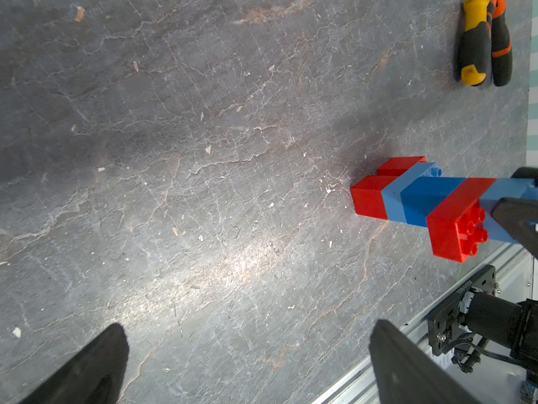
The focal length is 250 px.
Measured from the fingertips, the small blue brick at (419, 170) is two hundred forty-nine millimetres away.
Measured from the fingertips, the long blue brick at (507, 187) is two hundred fourteen millimetres away.
